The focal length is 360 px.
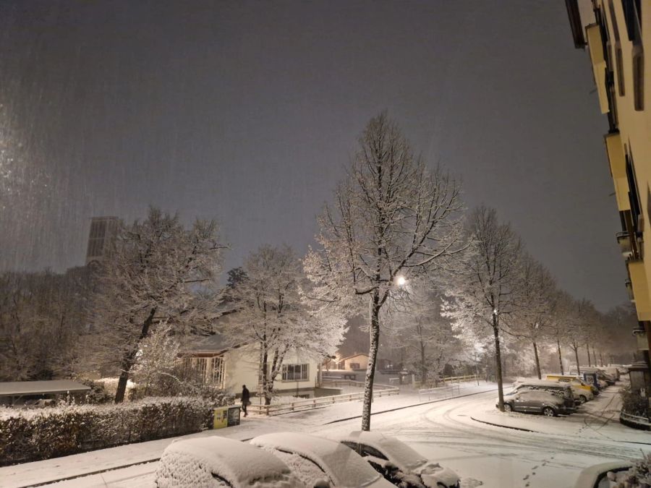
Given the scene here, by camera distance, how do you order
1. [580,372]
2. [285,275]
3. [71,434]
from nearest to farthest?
1. [71,434]
2. [285,275]
3. [580,372]

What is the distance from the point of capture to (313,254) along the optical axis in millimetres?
13938

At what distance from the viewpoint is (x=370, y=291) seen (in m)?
13.5

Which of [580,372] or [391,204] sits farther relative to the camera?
[580,372]

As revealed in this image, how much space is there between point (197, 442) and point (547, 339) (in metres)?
38.2

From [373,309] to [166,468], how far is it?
27.4 feet

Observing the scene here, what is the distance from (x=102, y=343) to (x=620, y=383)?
55294 millimetres

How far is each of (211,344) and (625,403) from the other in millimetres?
27674

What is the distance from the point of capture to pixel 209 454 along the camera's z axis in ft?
21.1

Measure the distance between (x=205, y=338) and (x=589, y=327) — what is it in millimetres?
49445

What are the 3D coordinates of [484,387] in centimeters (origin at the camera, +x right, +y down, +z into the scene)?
(1838, 1658, 4134)

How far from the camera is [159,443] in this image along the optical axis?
14586mm

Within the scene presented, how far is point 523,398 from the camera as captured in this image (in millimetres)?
21391

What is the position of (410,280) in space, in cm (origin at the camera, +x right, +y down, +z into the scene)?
(324, 138, 1362)

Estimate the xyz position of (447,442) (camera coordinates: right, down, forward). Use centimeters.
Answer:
(496, 810, 1454)

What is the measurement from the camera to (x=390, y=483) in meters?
7.21

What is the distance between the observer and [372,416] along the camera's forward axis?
2175cm

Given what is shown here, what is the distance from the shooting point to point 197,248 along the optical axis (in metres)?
21.0

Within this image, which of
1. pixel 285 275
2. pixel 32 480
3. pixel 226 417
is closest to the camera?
pixel 32 480

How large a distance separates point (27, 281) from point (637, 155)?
62.3 meters

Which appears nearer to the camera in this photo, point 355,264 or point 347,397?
point 355,264

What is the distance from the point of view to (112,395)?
74.4 feet

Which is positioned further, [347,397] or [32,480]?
[347,397]
